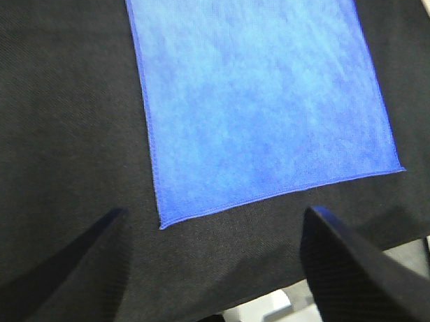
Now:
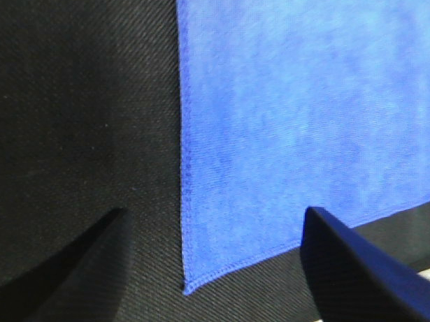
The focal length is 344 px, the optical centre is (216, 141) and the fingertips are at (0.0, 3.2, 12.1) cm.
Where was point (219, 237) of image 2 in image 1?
[179, 196]
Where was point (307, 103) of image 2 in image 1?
[225, 119]
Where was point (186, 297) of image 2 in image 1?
[162, 231]
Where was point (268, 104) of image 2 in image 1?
[198, 121]
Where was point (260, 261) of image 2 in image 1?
[209, 214]
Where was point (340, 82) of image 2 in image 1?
[245, 107]
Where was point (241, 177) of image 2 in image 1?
[188, 161]
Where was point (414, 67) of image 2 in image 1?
[299, 96]
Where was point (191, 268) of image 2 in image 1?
[163, 214]
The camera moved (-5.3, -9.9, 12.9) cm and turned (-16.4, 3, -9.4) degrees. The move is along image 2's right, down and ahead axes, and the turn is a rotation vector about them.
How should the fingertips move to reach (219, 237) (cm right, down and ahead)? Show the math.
In image 1: (179, 196)
Lens distortion: small
With the camera's turn undone = (179, 196) rotated by (16.4, -3, 9.4) degrees = (160, 89)
Parallax in y = 89 - 237 = -148 px
Pixels from centre = 89 - 141 = -52 px
Depth = (focal length · move down - pixels from centre · move ahead) / parallax = (344 · (-9.9) - (-52) · 12.9) / (-148) = (-3405.6 - (-670.8)) / (-148) = -2734.8 / (-148) = 18.5 cm
Right of the camera = (x - centre x) · depth / focal length = (219 - 216) · 18.5 / 344 = 0.2 cm
Down from the camera = (y - centre y) · depth / focal length = (237 - 141) · 18.5 / 344 = 5.2 cm
Offset = (right, down, depth) - fingertips = (0.2, 5.2, 18.5) - (0.0, 3.2, 12.1) = (0.2, 2.0, 6.4) cm
If I closed now, would that point be between the fingertips? no
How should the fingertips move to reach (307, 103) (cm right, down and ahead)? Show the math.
In image 1: (225, 119)
Lens distortion: small
With the camera's turn undone = (225, 119) rotated by (16.4, -3, 9.4) degrees = (219, 16)
Parallax in x = 219 - 307 = -88 px
Pixels from centre = 219 - 216 = 3 px
Depth = (focal length · move right - pixels from centre · move ahead) / parallax = (344 · (-5.3) - 3 · 12.9) / (-88) = (-1823.2 - 38.7) / (-88) = -1861.9 / (-88) = 21.2 cm
Right of the camera = (x - centre x) · depth / focal length = (307 - 216) · 21.2 / 344 = 5.6 cm
Down from the camera = (y - centre y) · depth / focal length = (103 - 141) · 21.2 / 344 = -2.3 cm
Offset = (right, down, depth) - fingertips = (5.6, -2.3, 21.2) - (0.0, 3.2, 12.1) = (5.6, -5.5, 9.1) cm
If I closed now, would that point be between the fingertips? no
